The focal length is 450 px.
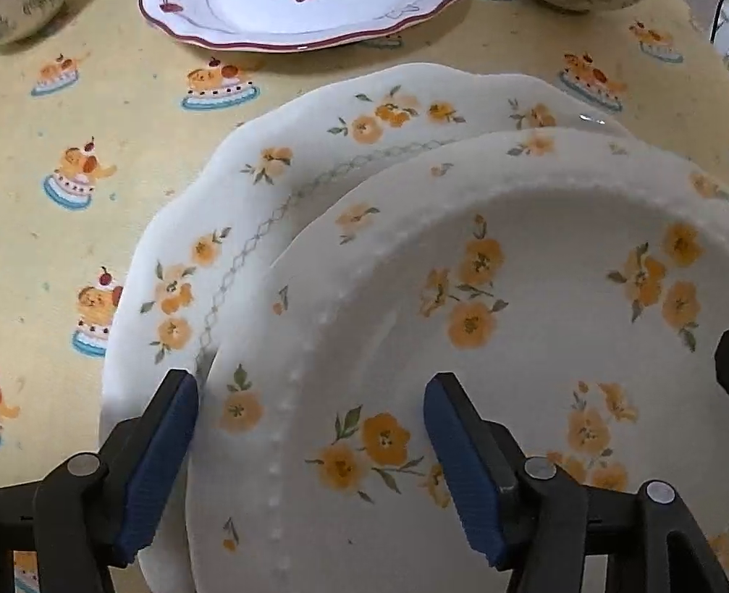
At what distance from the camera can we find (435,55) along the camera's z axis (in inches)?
7.35

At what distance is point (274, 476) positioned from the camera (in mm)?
96

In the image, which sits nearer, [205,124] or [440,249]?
[440,249]

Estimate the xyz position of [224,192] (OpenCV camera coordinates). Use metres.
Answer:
(-0.044, -0.032, 0.131)

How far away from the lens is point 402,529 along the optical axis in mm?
114

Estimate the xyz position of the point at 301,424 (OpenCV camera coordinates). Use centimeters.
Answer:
(-1.5, 3.1, 10.3)

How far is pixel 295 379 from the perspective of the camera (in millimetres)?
103

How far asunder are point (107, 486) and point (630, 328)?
15.3cm

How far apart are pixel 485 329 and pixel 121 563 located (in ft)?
0.367

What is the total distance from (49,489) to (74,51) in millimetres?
258

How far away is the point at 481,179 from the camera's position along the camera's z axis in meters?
0.121

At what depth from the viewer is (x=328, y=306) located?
10.8cm

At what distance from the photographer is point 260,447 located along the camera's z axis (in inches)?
3.86

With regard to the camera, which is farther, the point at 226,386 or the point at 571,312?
the point at 571,312

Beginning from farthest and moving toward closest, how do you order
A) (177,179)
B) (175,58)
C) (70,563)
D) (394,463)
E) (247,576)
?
(175,58) > (177,179) > (394,463) > (247,576) > (70,563)

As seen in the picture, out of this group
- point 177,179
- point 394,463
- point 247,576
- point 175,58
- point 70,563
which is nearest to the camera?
point 70,563

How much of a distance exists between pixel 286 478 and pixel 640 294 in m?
0.122

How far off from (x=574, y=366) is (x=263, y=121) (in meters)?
0.129

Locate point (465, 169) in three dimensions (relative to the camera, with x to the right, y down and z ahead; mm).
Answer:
(30, -36, 123)

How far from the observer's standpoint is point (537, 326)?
5.22 inches

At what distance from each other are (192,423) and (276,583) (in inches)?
1.77

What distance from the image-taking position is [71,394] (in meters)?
0.143
